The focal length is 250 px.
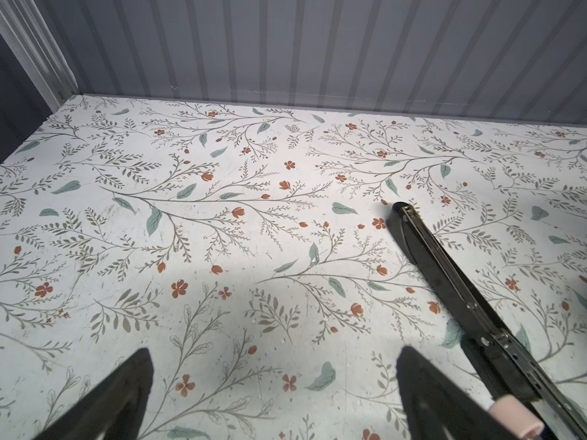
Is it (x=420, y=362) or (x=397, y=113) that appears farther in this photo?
(x=397, y=113)

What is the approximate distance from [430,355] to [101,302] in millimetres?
304

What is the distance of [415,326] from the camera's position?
24.2 cm

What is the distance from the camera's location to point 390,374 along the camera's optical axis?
215mm

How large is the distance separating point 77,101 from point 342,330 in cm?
54.1

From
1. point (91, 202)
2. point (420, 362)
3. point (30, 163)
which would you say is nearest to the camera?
point (420, 362)

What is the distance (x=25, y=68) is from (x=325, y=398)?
2.075ft

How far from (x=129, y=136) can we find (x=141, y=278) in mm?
236

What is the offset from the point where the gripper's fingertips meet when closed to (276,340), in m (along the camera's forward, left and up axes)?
(0.126, 0.007, -0.049)

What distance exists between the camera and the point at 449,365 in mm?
226

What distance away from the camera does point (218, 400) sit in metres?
0.19

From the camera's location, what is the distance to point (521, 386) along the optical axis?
0.20m

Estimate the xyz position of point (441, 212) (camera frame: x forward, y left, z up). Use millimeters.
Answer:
(333, -188, 9)

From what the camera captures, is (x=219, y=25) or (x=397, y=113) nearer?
(x=219, y=25)

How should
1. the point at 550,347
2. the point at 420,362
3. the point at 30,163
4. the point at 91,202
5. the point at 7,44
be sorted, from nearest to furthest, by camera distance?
the point at 420,362 < the point at 550,347 < the point at 91,202 < the point at 30,163 < the point at 7,44

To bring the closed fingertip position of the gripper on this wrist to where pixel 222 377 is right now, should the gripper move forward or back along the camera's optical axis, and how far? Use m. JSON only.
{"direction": "forward", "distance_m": 0.105}

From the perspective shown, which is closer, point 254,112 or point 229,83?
point 254,112

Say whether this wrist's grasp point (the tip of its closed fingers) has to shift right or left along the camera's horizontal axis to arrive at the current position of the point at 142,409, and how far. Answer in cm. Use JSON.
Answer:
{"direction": "left", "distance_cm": 4.5}

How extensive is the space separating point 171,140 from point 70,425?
14.71 inches

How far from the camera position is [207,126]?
0.39m

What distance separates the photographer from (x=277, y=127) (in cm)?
41.2

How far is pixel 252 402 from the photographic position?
0.19 meters

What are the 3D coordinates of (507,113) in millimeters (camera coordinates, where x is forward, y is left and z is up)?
(518, -414, 196)

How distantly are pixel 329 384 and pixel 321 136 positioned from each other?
0.33 m

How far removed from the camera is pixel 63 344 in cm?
19.6

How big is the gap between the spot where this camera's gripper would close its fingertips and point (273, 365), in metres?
0.13

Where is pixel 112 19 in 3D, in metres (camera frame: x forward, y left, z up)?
(0.378, 0.295, 0.306)
